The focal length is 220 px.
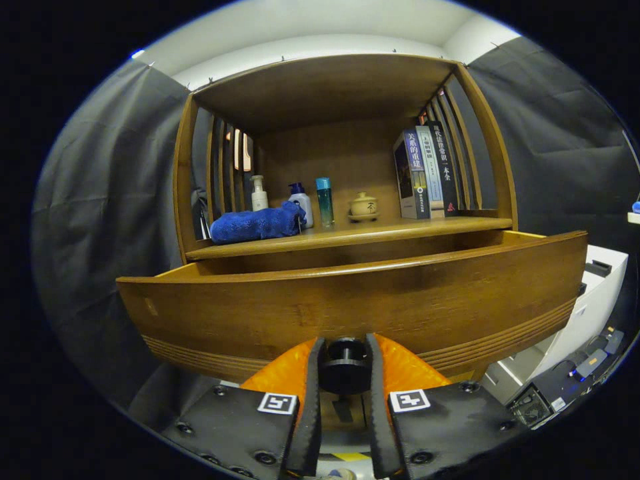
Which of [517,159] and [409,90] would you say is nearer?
[409,90]

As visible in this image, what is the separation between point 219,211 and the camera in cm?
48.5

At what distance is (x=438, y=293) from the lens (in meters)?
0.134

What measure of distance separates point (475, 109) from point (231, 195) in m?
0.619

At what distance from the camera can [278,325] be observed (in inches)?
6.10

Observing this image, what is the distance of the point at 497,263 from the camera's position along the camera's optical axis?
0.122m

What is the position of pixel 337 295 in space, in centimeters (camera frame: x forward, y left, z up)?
(14.5, -1.2, -4.4)

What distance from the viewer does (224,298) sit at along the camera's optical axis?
0.158 m

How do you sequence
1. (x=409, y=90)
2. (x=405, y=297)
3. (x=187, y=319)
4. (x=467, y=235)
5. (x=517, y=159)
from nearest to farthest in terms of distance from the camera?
(x=405, y=297), (x=187, y=319), (x=467, y=235), (x=409, y=90), (x=517, y=159)

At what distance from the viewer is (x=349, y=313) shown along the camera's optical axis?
145 millimetres

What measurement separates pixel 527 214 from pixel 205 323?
1.501 m

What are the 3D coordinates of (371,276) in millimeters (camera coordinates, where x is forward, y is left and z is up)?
(139, -34, -28)

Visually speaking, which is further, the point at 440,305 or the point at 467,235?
the point at 467,235

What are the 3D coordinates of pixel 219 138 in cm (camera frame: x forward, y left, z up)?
(47.0, 28.1, 31.1)

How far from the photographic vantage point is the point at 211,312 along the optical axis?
163mm

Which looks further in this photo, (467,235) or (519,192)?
(519,192)

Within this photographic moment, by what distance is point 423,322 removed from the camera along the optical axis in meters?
0.139

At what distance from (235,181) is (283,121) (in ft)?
0.882

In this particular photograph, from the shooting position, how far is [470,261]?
0.413 ft

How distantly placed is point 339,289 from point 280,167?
65.1 centimetres

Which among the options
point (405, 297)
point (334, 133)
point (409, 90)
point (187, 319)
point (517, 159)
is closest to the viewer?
point (405, 297)

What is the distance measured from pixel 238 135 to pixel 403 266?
69.8 centimetres
